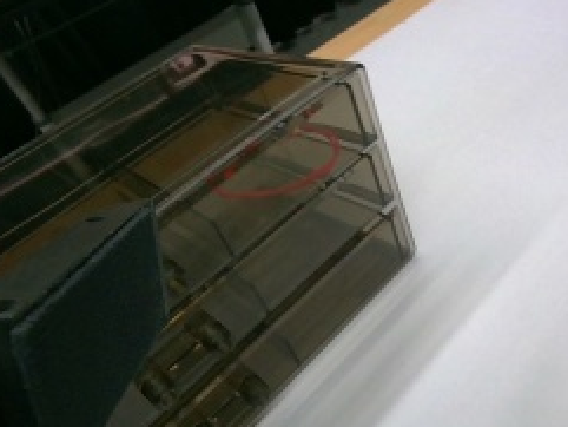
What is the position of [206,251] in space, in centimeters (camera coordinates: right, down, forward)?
(-2.6, 1.3, 18.1)

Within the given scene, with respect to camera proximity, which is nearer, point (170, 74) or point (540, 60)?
point (170, 74)

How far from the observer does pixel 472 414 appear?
0.183 meters

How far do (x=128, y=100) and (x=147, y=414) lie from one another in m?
0.160

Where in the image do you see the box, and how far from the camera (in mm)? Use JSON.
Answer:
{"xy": [208, 230], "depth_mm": 179}

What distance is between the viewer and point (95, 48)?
1.631 meters

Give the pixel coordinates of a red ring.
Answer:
(269, 166)

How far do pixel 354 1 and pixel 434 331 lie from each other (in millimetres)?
2269

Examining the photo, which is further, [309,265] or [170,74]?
[170,74]

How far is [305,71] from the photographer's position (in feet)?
0.705

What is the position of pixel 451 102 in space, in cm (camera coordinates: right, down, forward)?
(12.1, -8.0, 36.2)

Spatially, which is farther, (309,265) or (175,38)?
(175,38)

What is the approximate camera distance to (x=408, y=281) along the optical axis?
0.808 ft

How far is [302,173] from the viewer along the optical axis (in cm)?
19.7

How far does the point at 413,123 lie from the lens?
357 millimetres

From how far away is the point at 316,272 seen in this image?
21.6 centimetres

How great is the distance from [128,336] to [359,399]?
0.144m

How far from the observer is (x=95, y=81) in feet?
5.427

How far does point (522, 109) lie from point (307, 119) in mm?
202
